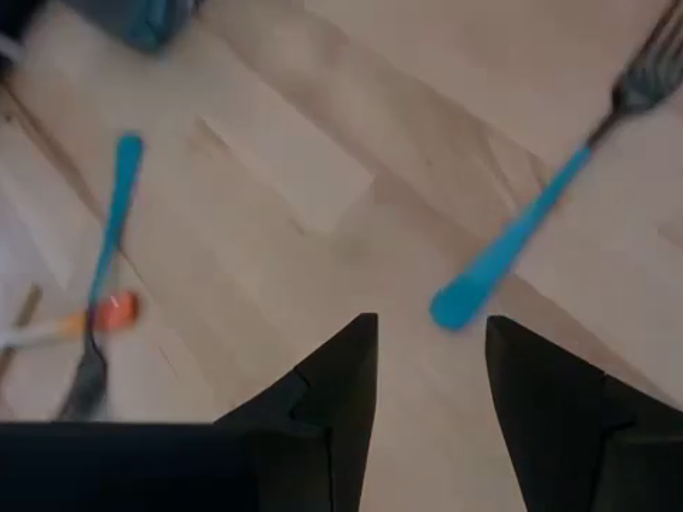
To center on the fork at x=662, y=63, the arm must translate right.
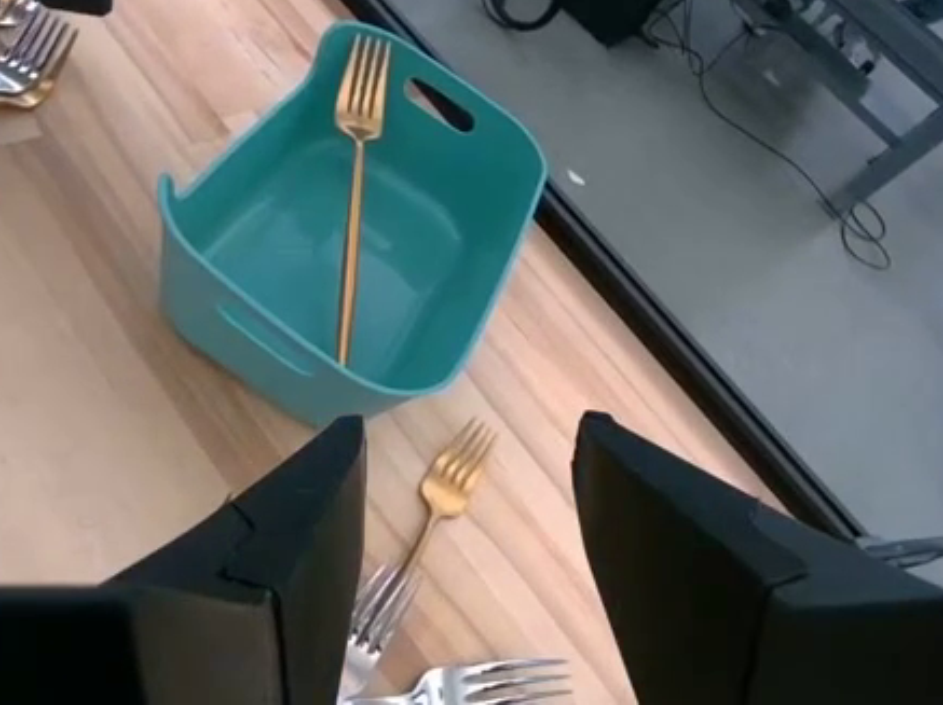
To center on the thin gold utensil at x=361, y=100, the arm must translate left.
